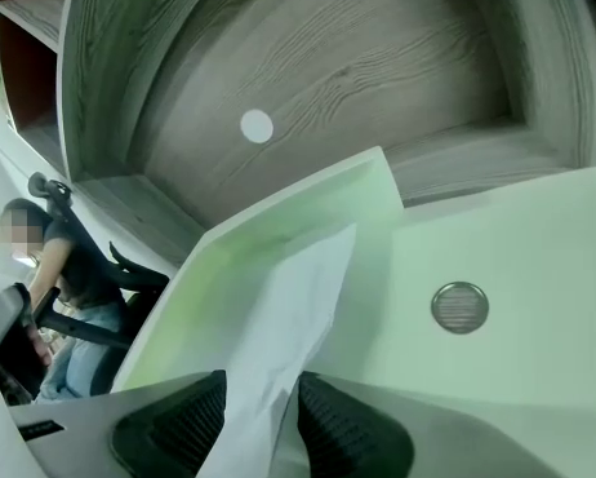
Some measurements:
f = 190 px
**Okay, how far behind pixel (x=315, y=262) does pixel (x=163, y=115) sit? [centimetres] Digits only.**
10.5

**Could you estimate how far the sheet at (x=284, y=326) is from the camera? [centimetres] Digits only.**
13.3

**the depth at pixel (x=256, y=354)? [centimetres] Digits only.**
12.7

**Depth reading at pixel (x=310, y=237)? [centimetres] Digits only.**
17.6

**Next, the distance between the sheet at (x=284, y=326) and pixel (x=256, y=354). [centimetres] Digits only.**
3.1

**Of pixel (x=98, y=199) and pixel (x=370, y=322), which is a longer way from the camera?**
pixel (x=98, y=199)

